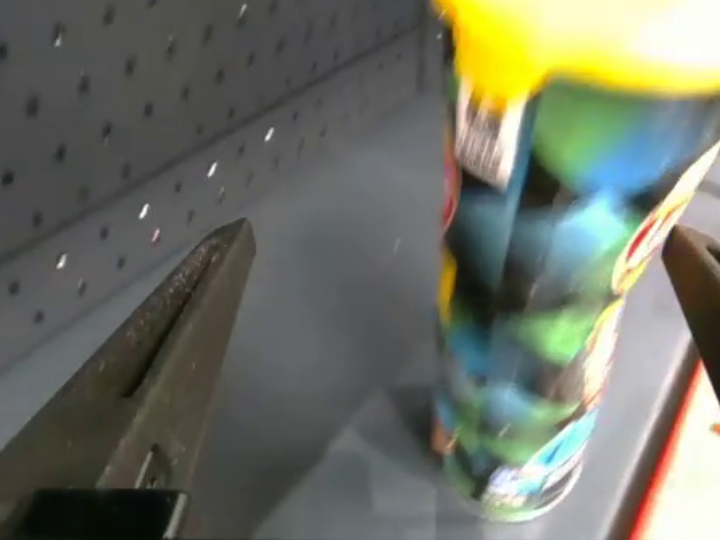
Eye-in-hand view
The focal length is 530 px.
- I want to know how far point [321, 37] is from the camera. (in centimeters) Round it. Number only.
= 36
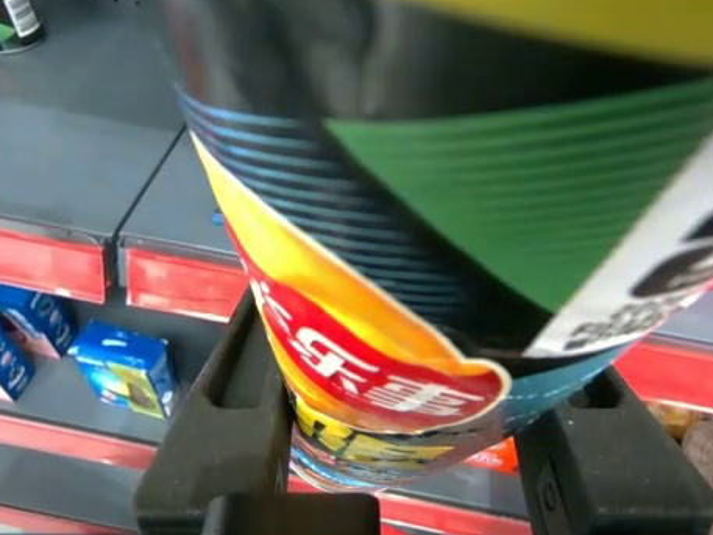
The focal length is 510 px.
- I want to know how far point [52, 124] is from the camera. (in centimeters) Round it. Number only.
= 42
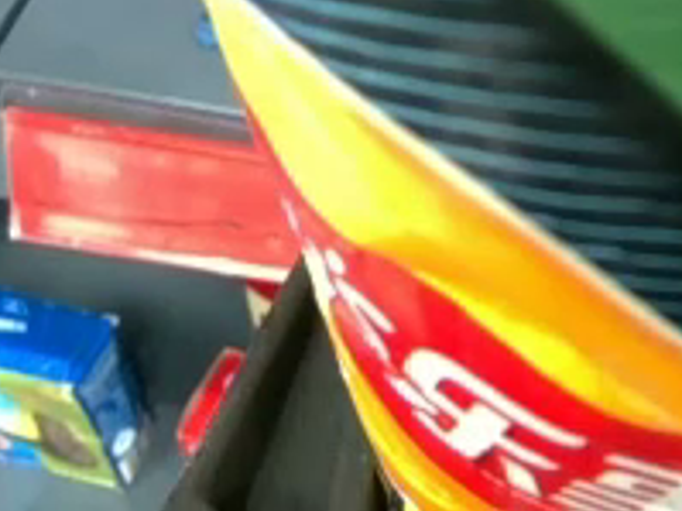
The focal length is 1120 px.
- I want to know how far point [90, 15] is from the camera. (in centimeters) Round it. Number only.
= 37
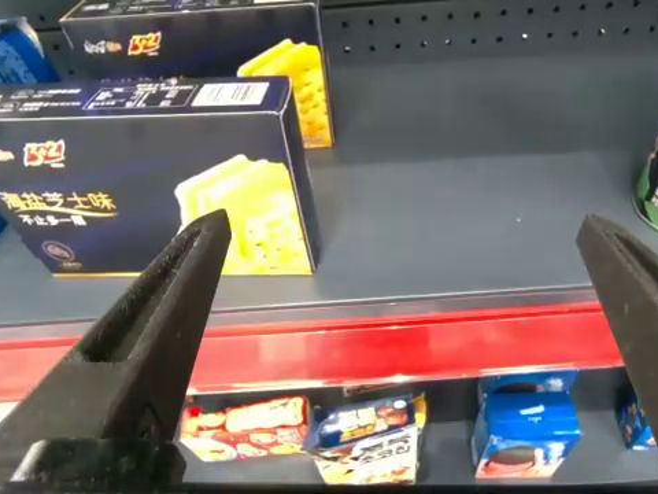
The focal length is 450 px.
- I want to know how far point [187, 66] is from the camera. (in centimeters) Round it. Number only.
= 30
